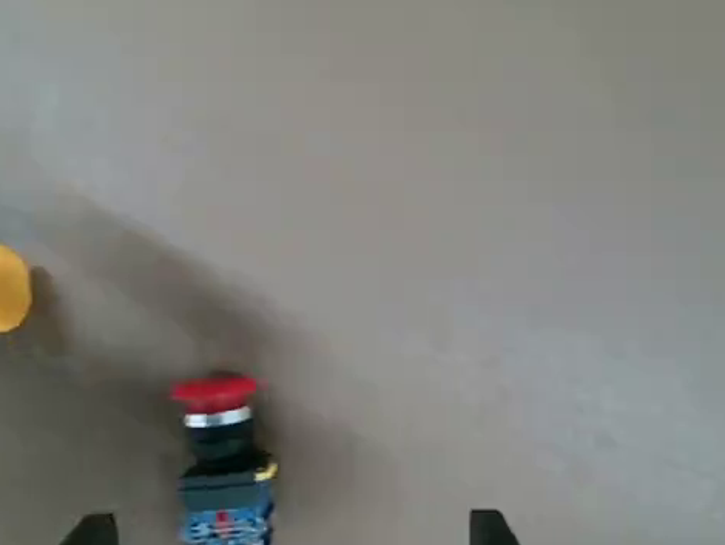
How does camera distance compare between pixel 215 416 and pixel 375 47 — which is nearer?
pixel 215 416

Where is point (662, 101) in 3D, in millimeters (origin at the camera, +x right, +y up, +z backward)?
(140, 80, -291)

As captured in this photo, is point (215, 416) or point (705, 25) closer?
point (215, 416)

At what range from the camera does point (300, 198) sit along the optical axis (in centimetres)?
28.0

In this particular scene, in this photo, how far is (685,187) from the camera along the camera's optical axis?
0.940ft

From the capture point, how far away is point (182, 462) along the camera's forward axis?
0.265m

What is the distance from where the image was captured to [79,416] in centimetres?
26.6

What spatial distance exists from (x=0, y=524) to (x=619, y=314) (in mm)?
301

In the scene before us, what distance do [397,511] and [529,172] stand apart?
168mm

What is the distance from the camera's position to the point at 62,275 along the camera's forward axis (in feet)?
0.894

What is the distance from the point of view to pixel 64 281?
0.272 metres

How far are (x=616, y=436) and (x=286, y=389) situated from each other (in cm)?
15.2

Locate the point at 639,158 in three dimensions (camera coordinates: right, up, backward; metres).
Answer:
(0.129, 0.053, -0.287)

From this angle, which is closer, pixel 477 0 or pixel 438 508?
pixel 438 508

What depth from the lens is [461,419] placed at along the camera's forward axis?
27.1cm

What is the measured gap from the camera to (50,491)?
10.28 inches

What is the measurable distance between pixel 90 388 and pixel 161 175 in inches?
4.12

